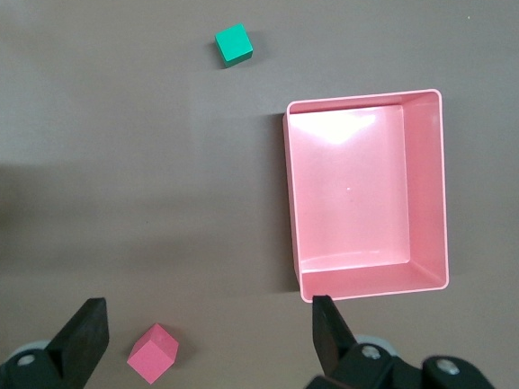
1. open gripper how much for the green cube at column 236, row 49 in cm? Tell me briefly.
The estimated width of the green cube at column 236, row 49 is 4.9 cm.
